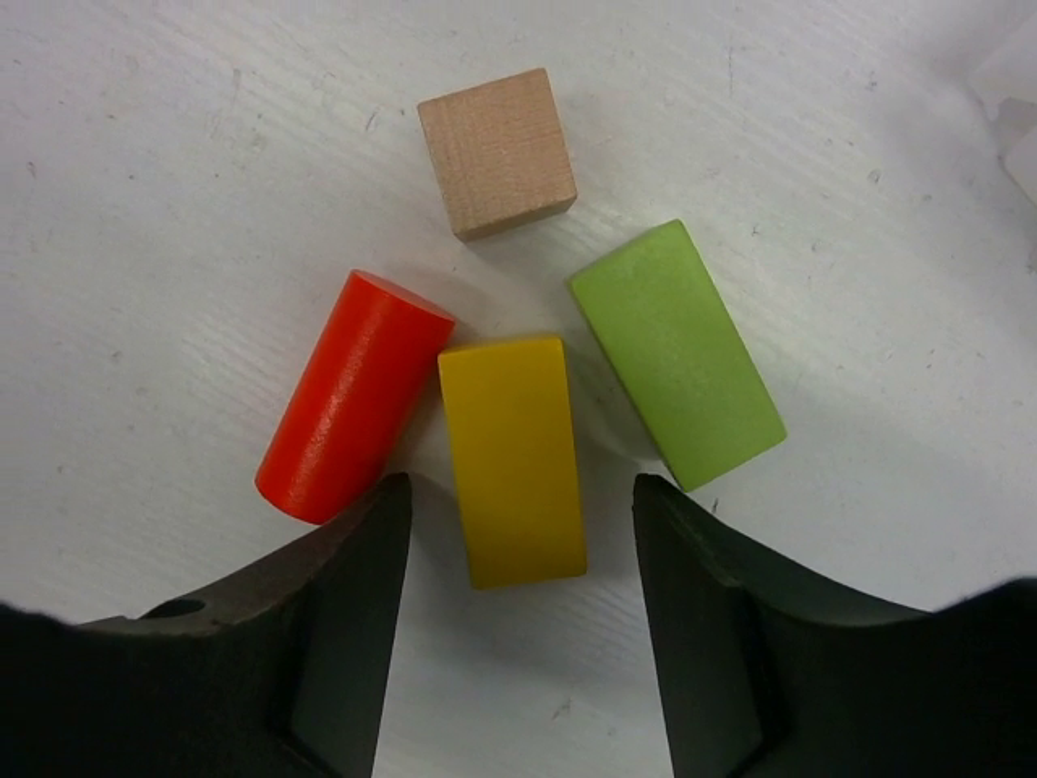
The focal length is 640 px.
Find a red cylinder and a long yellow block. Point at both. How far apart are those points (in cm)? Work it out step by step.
Red cylinder: at (373, 363), depth ≈ 12.4 cm
Long yellow block: at (506, 389), depth ≈ 12.3 cm
Difference across the image ≈ 2.6 cm
Depth difference = 12.4 − 12.3 = 0.1 cm
Distance = √(difference across the image² + depth difference²) = √(2.6² + 0.1²) = 2.6 cm
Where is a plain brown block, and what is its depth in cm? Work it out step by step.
Position in the image: (495, 138)
Edges: (436, 174), (562, 138)
Span in the image = √((562 − 436)² + (174 − 138)²) = 131 px
True span ≈ 2.4 cm
Depth = focal length × true span ÷ span in the image = 640 × 2.4 ÷ 131 = 11.7 cm
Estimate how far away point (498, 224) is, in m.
0.124
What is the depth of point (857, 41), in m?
0.135
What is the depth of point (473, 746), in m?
0.162
